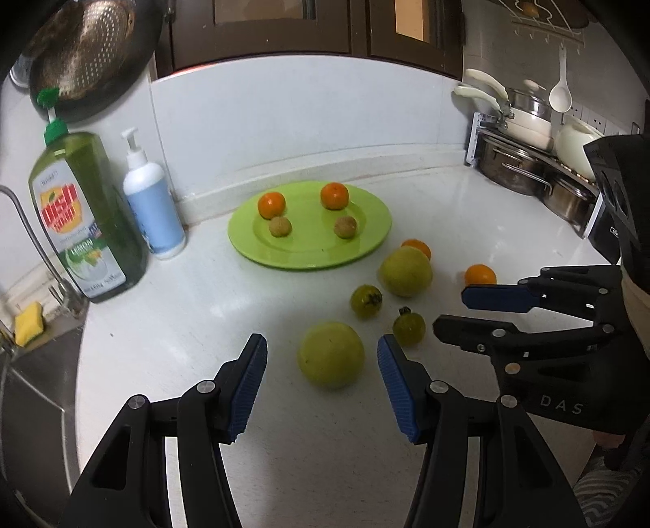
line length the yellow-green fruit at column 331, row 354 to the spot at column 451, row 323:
7.9 centimeters.
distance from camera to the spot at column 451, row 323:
13.1 centimeters.
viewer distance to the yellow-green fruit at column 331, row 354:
15.9 centimeters.
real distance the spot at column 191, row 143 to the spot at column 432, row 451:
42.1 centimeters.
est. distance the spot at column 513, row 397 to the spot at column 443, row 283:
21.3 centimeters.
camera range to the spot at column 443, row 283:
25.8 centimeters.
